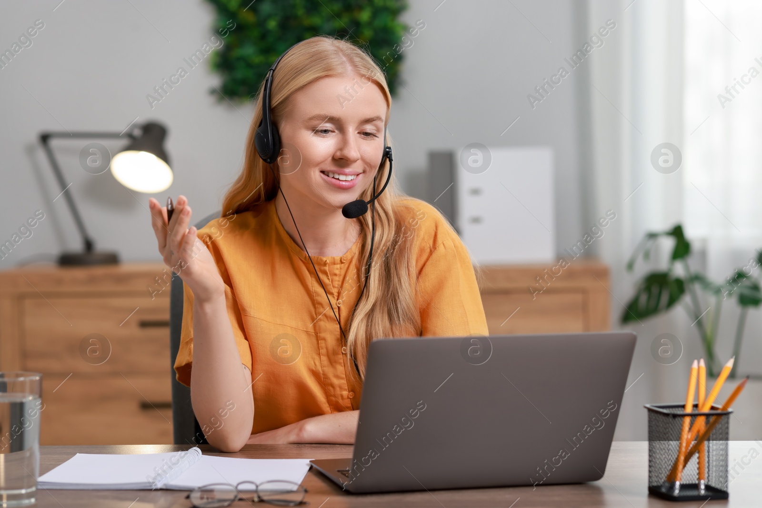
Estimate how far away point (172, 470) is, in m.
2.615
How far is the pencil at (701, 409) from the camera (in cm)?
256.0
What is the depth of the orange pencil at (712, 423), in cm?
252.1
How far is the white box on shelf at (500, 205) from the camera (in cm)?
549.2
